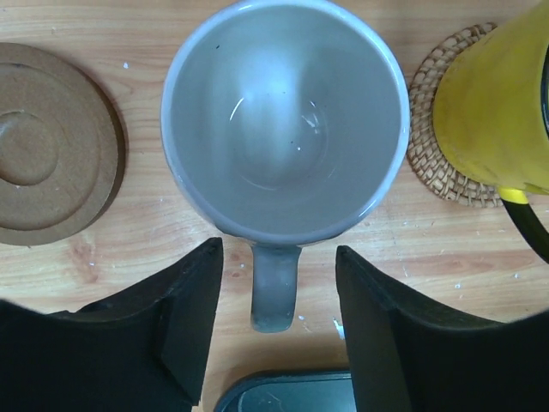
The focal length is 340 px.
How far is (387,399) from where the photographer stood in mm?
77

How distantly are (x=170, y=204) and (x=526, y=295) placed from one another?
238 mm

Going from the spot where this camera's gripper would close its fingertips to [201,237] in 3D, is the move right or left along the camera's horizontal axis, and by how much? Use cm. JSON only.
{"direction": "left", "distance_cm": 4.7}

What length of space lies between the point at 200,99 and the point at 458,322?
101mm

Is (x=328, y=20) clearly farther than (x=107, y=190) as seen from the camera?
No

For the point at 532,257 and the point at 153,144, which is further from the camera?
the point at 532,257

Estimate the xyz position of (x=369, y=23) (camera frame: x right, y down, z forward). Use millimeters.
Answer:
(51, -106, 191)

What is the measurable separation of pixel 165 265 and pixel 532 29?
208 millimetres

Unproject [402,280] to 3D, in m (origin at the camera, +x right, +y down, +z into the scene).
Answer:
(0.079, 0.046, 0.214)

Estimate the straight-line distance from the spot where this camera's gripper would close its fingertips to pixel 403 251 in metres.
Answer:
0.101

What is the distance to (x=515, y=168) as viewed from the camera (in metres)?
0.138

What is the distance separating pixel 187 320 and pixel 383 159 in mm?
79

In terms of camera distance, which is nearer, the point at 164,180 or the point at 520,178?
the point at 520,178

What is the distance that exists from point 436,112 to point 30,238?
240 mm

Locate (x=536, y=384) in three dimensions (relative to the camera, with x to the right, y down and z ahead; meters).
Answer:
(0.029, 0.020, 0.037)

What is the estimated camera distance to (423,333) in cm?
5.8

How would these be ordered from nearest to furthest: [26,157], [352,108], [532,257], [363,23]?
[363,23], [352,108], [26,157], [532,257]

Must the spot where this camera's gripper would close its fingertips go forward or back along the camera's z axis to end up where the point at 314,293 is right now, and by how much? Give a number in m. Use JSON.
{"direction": "forward", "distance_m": 0.064}

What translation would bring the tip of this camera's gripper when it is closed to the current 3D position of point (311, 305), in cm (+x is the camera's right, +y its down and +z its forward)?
(2.1, 4.3, 6.5)

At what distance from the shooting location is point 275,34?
0.367ft

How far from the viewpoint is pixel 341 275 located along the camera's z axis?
133mm

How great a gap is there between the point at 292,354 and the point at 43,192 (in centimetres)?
18.0

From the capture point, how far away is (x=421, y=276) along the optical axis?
0.704 ft

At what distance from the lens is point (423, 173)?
20.1 centimetres

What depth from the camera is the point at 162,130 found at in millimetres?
102

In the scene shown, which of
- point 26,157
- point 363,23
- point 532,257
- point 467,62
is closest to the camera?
point 363,23

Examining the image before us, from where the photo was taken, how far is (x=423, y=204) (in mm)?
208
